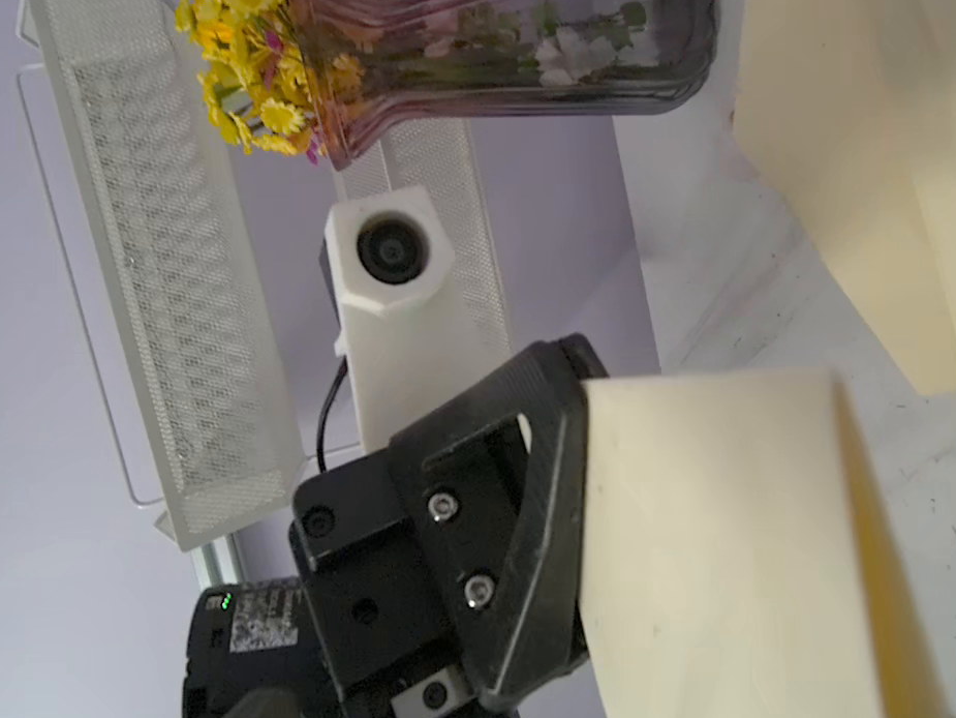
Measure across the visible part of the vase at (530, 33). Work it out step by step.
True span ≈ 21.6 cm
Edge pixels: (307, 75), (715, 0)
Span in pixels = √((715 − 307)² + (75 − 0)²) = 415 px
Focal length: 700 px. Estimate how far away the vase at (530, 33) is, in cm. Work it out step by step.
Depth = focal length × true span ÷ span in pixels = 700 × 21.6 ÷ 415 = 36.4 cm
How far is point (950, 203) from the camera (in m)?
0.249
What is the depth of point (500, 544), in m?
0.167
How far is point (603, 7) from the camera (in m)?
0.379
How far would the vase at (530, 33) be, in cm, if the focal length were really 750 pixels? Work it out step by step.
Depth = focal length × true span ÷ span in pixels = 750 × 21.6 ÷ 415 = 39.0 cm
